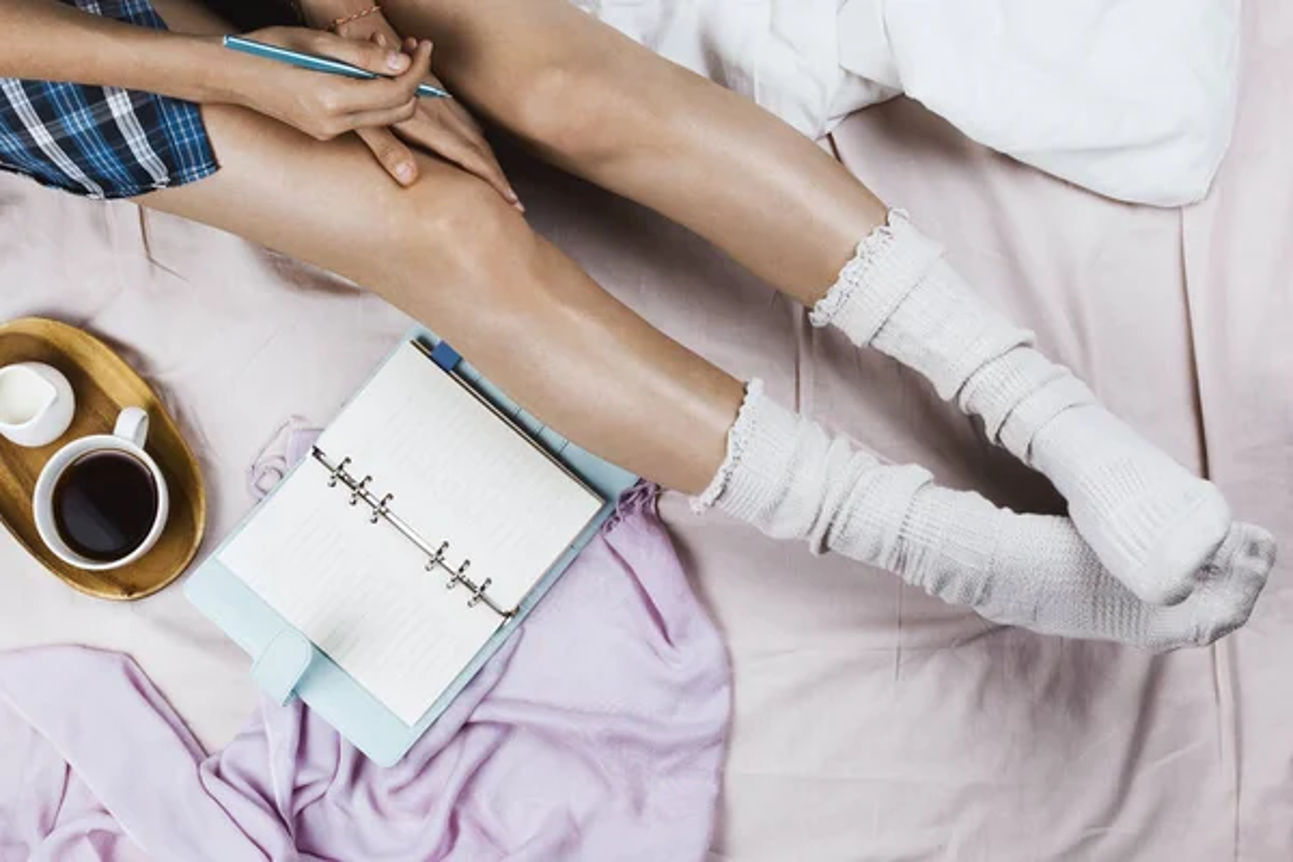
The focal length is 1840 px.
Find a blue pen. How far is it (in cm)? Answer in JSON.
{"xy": [317, 63], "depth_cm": 101.1}
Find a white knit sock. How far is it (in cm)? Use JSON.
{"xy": [960, 537], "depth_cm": 108.5}
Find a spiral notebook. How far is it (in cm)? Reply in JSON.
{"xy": [406, 546], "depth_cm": 120.3}
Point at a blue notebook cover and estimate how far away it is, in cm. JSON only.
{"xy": [332, 682], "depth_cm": 118.7}
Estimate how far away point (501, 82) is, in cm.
110.5
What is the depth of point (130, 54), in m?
1.000
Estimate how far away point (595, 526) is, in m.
1.209
